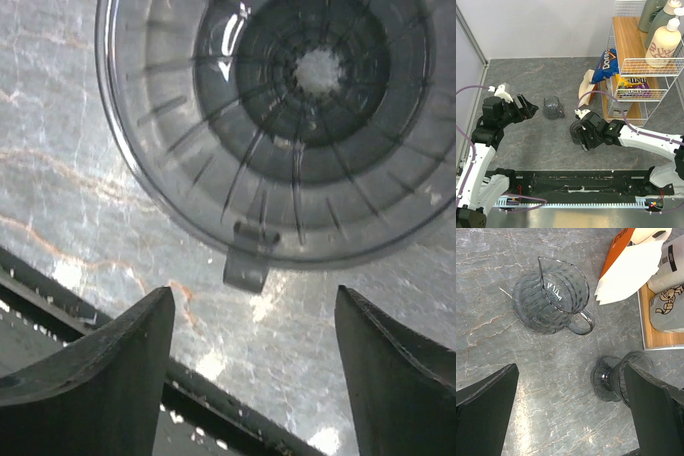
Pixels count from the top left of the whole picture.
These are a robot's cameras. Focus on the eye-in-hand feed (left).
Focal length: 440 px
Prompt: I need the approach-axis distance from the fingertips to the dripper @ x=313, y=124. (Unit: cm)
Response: 7.6 centimetres.

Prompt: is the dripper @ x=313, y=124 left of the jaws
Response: No.

